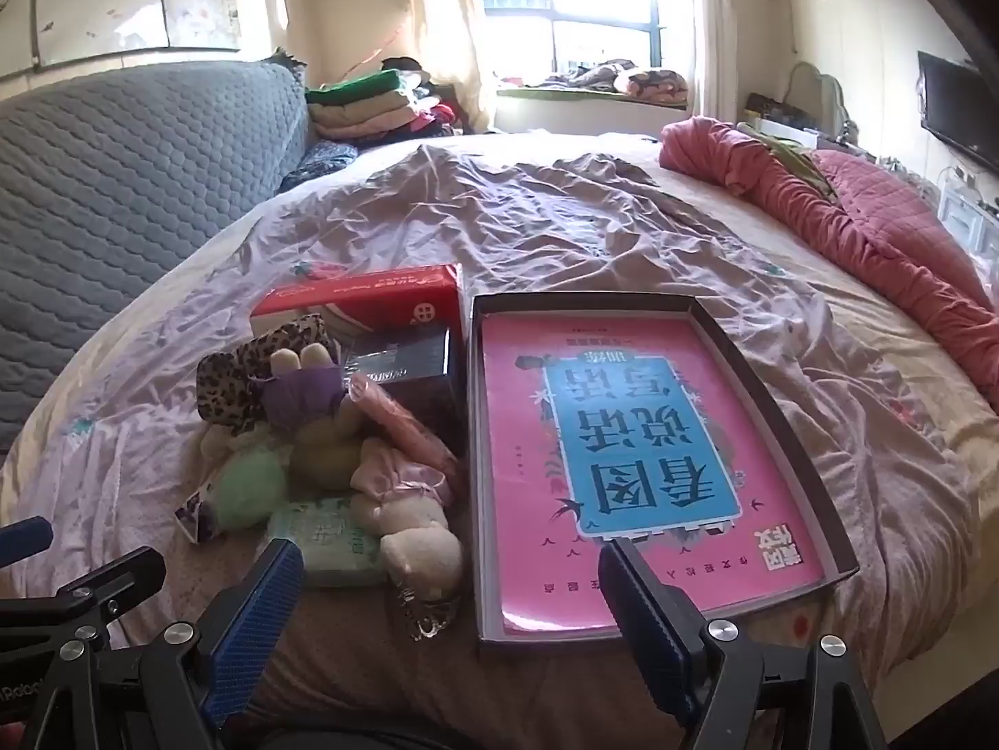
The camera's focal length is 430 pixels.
When the cream plush toy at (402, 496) and the pink book are slid together sideways, which edge of the cream plush toy makes contact, right or left? right
Someone named the side of the cream plush toy that the pink book is on and got it right. Which side did they name, right or left? right
